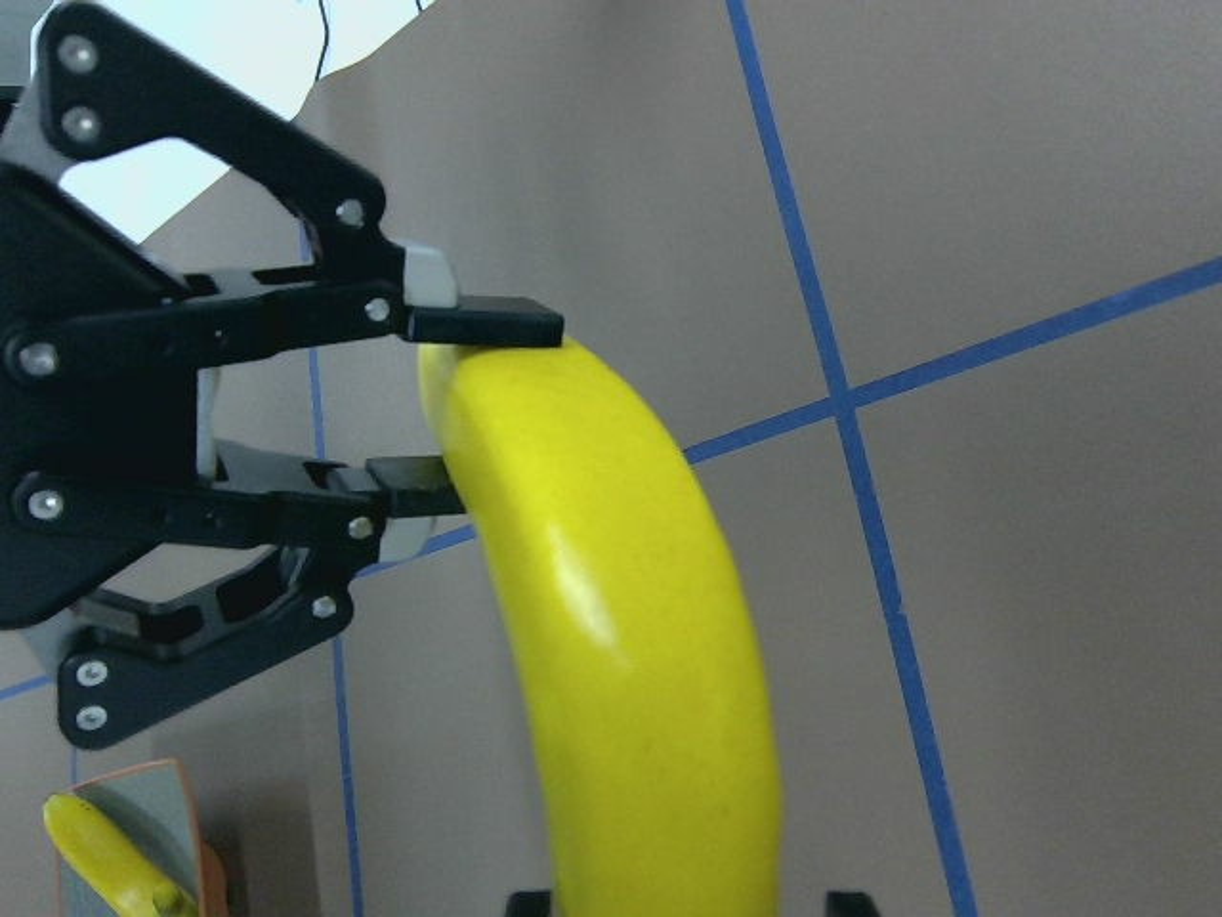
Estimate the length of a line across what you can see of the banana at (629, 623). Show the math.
True size: about 4.0 cm
Edges: (515, 654), (741, 593)
Apparent size = sqrt((741 - 515)^2 + (654 - 593)^2) = 234 px
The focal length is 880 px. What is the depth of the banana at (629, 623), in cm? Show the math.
Distance = focal length * true size / apparent size = 880 * 4.0 / 234 = 15.0 cm
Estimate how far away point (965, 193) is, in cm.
41.4
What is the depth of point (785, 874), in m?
0.42
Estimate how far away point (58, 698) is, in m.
0.18
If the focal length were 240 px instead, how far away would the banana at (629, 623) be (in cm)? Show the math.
Distance = focal length * true size / apparent size = 240 * 4.0 / 234 = 4.1 cm
